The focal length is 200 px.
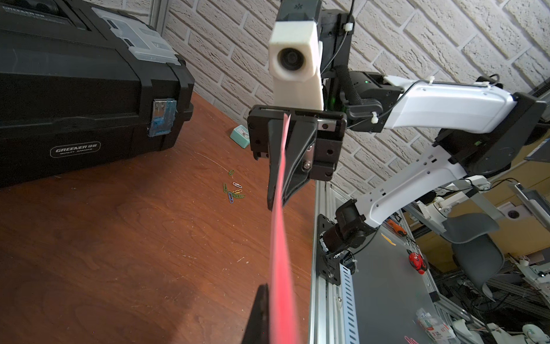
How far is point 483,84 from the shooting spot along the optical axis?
0.319 metres

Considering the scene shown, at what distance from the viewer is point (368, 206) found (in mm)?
450

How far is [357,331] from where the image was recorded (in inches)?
16.79

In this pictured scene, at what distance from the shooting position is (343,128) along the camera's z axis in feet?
0.651

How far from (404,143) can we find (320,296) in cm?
54.0

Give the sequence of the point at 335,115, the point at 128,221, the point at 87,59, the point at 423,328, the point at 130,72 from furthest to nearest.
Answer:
the point at 423,328
the point at 128,221
the point at 130,72
the point at 87,59
the point at 335,115

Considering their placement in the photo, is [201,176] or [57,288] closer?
[57,288]

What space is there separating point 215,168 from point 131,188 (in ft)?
0.617

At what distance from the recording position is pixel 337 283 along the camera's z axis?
477 millimetres

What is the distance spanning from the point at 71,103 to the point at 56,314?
238 mm

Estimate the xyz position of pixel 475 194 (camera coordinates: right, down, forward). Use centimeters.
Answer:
(66.4, 7.1, 66.7)

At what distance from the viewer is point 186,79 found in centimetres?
36.6

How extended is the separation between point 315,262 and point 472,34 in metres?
0.662

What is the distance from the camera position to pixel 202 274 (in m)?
0.329

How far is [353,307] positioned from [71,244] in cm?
54.9

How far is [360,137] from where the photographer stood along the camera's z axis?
0.694 meters

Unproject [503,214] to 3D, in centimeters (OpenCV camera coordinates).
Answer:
(73.0, 12.7, 64.4)

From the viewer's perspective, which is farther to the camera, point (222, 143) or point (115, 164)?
point (222, 143)

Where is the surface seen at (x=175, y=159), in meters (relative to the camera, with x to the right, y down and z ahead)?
(-0.230, -0.026, 0.450)

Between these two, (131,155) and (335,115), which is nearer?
(335,115)

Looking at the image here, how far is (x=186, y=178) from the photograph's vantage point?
0.435m

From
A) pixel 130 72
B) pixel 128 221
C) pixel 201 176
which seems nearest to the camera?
pixel 130 72

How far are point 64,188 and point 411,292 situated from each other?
0.906 m
